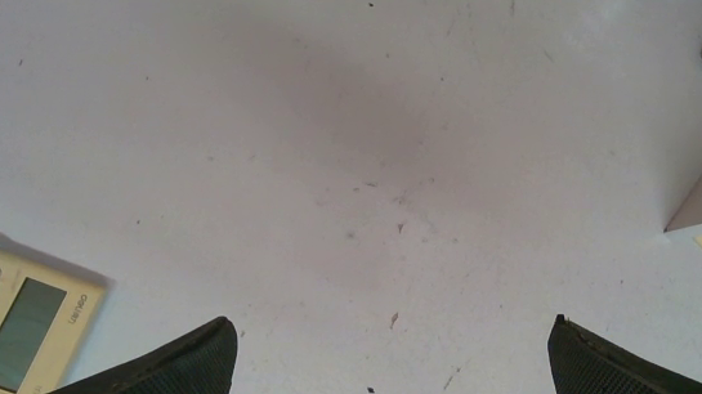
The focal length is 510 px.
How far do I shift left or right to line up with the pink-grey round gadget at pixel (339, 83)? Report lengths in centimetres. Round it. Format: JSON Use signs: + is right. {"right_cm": null}
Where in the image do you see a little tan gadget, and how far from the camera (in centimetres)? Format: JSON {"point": [23, 316], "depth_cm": 28}
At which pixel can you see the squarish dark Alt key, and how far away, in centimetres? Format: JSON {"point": null, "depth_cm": null}
